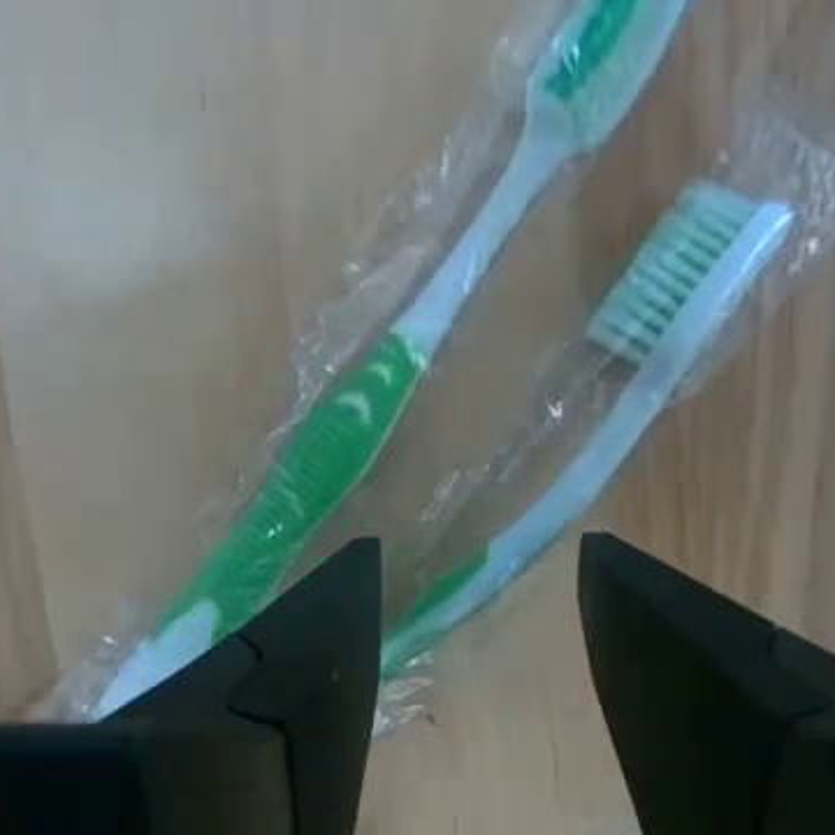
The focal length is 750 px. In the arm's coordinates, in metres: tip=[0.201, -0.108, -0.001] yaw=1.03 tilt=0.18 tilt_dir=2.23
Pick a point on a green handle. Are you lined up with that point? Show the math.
Green handle: at (330, 453)
Spot straight below the gripper: (476, 526)
Gap right in the image: about -0.024 m
Gap up in the image: about 0.014 m
Image right, in the arm's axes = (cos(yaw), sin(yaw)) = (cos(1.03), sin(1.03)) = (0.515, 0.857)
Image up, in the arm's axes = (-sin(yaw), cos(yaw)) = (-0.857, 0.515)
Move = gap right * image right + gap up * image up = -0.024 * (0.515, 0.857) + 0.014 * (-0.857, 0.515) = (-0.024, -0.013) m
Goal = tip + move = (0.201, -0.108) + (-0.024, -0.013) = (0.177, -0.121) m
Length of the move = sqrt((-0.024)^2 + (-0.013)^2) = 0.027 m
Lined up (within 0.02 m)? 0.027 >= 0.02, so no
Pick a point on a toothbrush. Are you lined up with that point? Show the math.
Toothbrush: at (717, 240)
Spot straight below the gripper: (476, 526)
Gap right in the image: about 0.035 m
Gap up in the image: about 0.045 m
Image right, in the arm's axes = (cos(yaw), sin(yaw)) = (cos(1.03), sin(1.03)) = (0.515, 0.857)
Image up, in the arm's axes = (-sin(yaw), cos(yaw)) = (-0.857, 0.515)
Move = gap right * image right + gap up * image up = 0.035 * (0.515, 0.857) + 0.045 * (-0.857, 0.515) = (-0.021, 0.053) m
Goal = tip + move = (0.201, -0.108) + (-0.021, 0.053) = (0.180, -0.055) m
Length of the move = sqrt((-0.021)^2 + 0.053^2) = 0.057 m
Lined up (within 0.02 m)? 0.057 >= 0.02, so no
